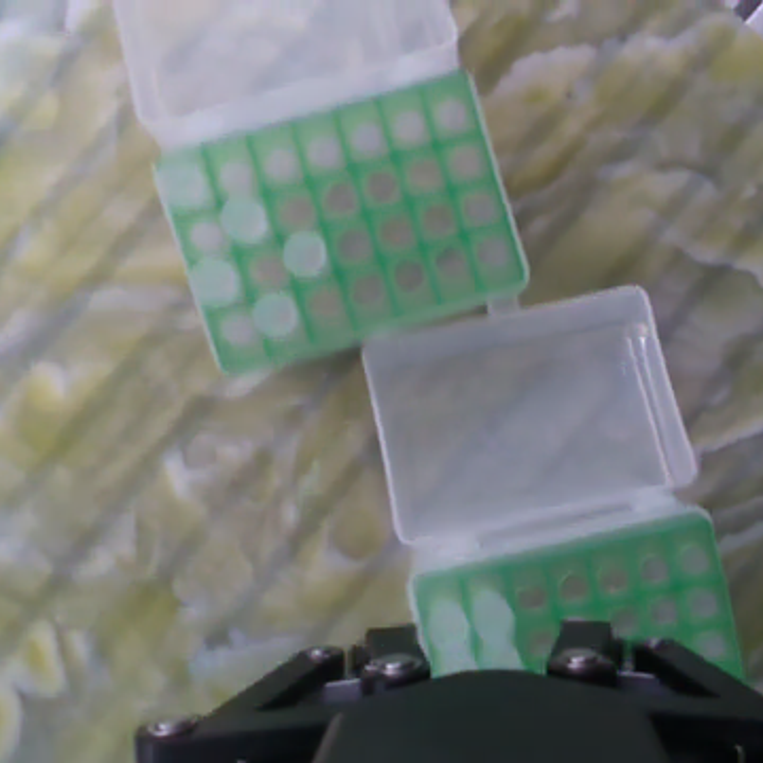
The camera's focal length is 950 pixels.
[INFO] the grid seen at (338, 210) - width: 8.3 cm
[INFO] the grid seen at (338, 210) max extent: 12.0 cm
